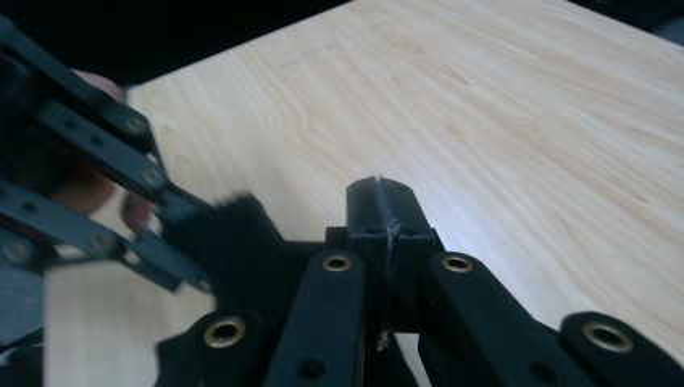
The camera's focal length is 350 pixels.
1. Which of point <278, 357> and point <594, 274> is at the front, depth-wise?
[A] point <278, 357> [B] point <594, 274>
A
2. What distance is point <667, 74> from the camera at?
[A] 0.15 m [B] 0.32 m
B
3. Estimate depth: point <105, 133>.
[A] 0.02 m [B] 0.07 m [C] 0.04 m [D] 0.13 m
D
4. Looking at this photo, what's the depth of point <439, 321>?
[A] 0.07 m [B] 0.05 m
A
